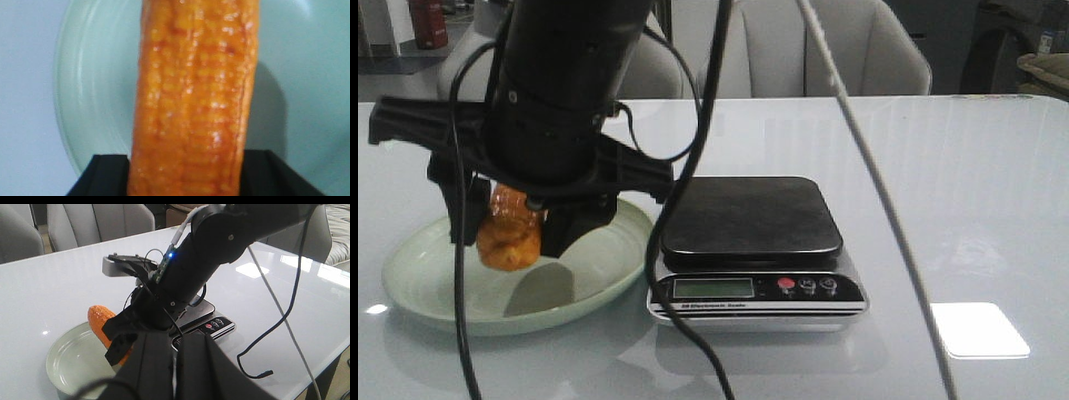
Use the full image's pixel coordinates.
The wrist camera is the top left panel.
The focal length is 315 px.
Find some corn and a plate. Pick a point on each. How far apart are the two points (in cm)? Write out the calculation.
Corn: pixel (192, 106), depth: about 8.8 cm
Plate: pixel (305, 73), depth: about 15.8 cm
Gap across the image: about 6.1 cm
Depth gap = 15.8 - 8.8 = 7.0 cm
Straight-line distance = sqrt(gap across the image^2 + depth gap^2) = sqrt(6.1^2 + 7.0^2) = 9.3 cm
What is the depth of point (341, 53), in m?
0.153
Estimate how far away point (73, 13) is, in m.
0.190
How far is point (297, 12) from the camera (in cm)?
16.2
